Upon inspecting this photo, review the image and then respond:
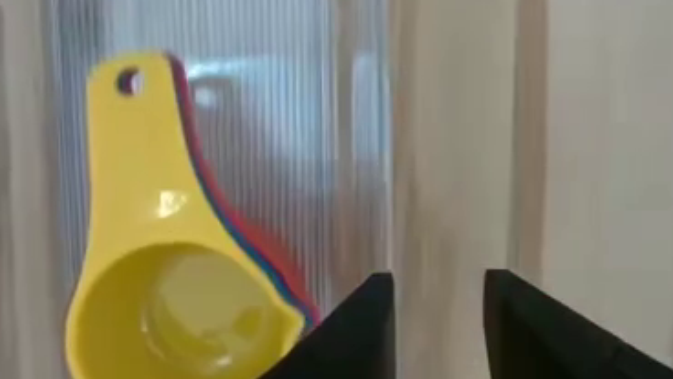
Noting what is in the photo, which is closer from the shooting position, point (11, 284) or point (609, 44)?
point (609, 44)

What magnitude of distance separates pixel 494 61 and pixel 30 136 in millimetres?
208

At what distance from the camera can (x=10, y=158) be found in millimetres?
273

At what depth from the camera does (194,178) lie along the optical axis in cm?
20.5

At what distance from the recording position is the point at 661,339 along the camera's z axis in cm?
27.2

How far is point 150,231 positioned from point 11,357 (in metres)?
0.131

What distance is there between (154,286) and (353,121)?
0.356 feet

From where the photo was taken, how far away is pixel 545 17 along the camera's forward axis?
0.257 m

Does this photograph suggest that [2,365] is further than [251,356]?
Yes

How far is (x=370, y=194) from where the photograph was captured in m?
0.268

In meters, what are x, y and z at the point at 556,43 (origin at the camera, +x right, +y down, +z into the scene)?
(0.099, -0.065, 0.258)

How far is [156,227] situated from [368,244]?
0.328 feet

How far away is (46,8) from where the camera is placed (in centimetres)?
26.6

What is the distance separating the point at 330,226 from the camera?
270mm

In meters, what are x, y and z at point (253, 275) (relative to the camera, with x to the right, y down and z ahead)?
(-0.028, 0.030, 0.206)

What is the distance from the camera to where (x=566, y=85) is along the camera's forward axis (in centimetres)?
26.0

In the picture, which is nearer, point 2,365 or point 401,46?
point 401,46
